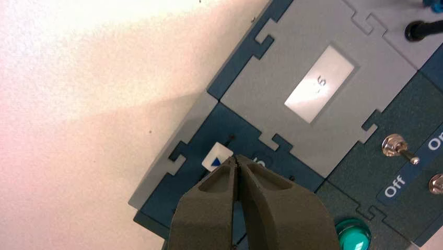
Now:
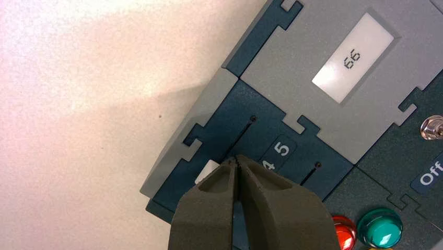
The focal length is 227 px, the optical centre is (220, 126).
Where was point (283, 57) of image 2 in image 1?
[258, 82]
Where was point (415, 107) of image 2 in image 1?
[376, 127]
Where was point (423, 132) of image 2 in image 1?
[384, 149]
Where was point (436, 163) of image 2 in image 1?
[398, 177]
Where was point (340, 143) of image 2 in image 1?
[311, 159]
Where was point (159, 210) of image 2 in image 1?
[146, 221]
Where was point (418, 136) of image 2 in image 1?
[380, 153]
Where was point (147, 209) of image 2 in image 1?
[134, 220]
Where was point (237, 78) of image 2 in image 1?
[217, 101]
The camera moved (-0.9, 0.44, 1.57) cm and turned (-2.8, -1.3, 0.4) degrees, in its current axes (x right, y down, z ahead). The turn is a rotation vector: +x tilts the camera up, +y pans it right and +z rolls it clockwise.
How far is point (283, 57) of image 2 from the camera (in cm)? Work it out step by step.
Same point in image 1: (258, 82)
Lens distortion: small
With the camera's turn undone = (258, 82) rotated by (2.8, 1.3, -0.4) degrees = (263, 70)
Parallax in x = 263 - 283 = -20 px
Pixels from centre = 263 - 220 = 43 px
Depth = (focal length × move right - pixels from centre × move ahead) / parallax = (227 × (-0.9) - 43 × 1.57) / (-20) = (-204.3 - 67.51) / (-20) = -271.81 / (-20) = 13.6 cm
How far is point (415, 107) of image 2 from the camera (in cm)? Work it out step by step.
Same point in image 1: (376, 127)
Lens distortion: small
With the camera's turn undone = (376, 127) rotated by (2.8, 1.3, -0.4) degrees = (384, 115)
Parallax in x = 384 - 415 = -31 px
Pixels from centre = 384 - 220 = 164 px
Depth = (focal length × move right - pixels from centre × move ahead) / parallax = (227 × (-0.9) - 164 × 1.57) / (-31) = (-204.3 - 257.48) / (-31) = -461.78 / (-31) = 14.9 cm
